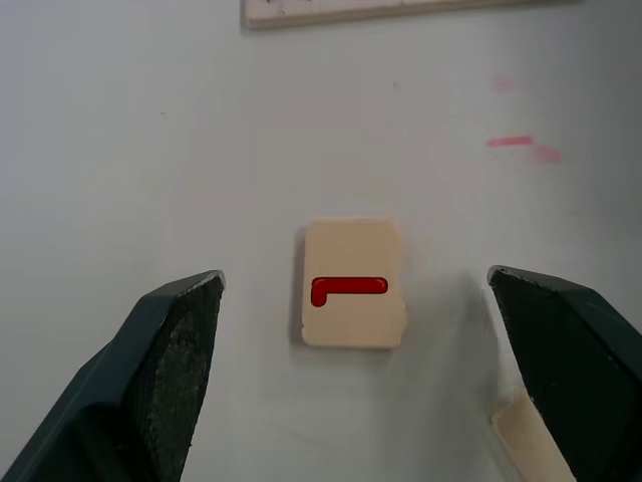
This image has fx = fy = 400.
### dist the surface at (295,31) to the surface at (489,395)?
13.6 cm

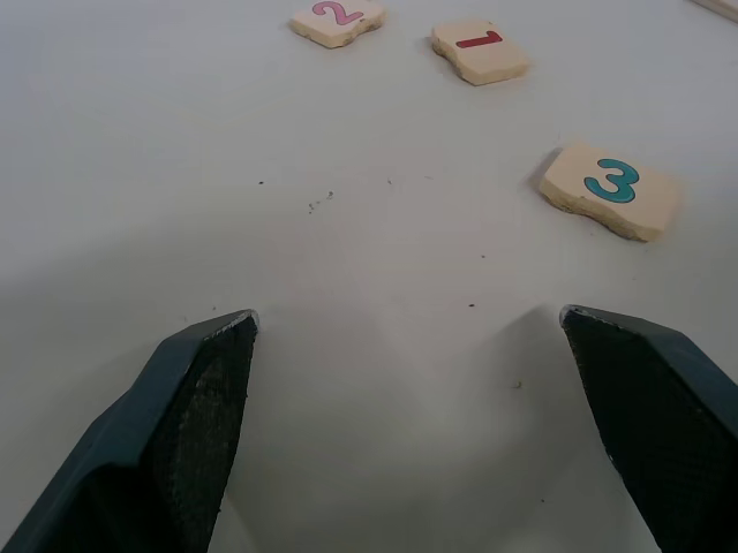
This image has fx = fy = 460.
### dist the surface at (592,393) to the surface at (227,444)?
7.2 cm

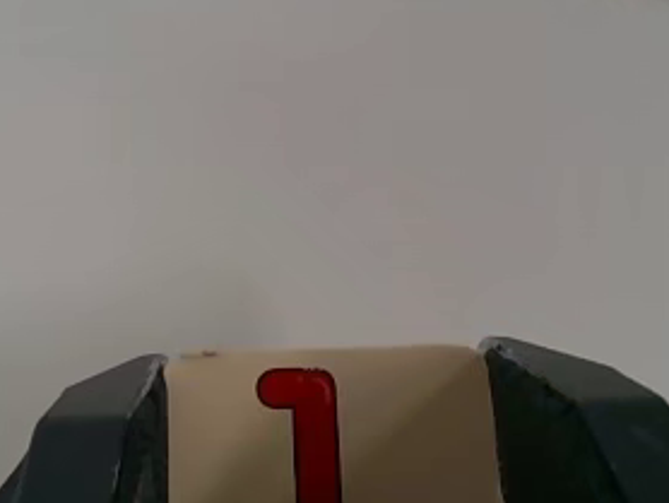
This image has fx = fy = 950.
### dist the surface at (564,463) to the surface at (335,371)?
2.8 cm

